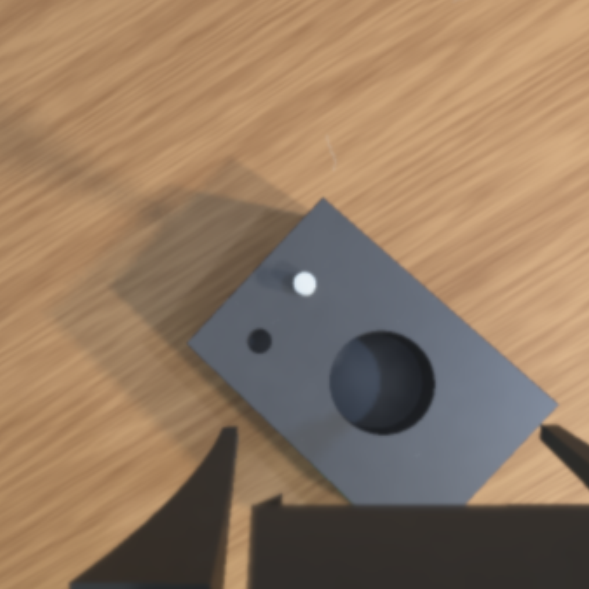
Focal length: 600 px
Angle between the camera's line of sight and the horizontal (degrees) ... 83
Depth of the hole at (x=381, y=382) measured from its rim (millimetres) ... 27
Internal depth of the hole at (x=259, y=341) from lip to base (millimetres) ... 11
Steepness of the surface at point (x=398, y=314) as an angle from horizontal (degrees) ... 0
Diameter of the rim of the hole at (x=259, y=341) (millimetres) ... 10
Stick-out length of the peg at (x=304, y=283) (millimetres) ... 7
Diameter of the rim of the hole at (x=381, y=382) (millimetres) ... 40
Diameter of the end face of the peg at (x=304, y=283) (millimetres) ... 8
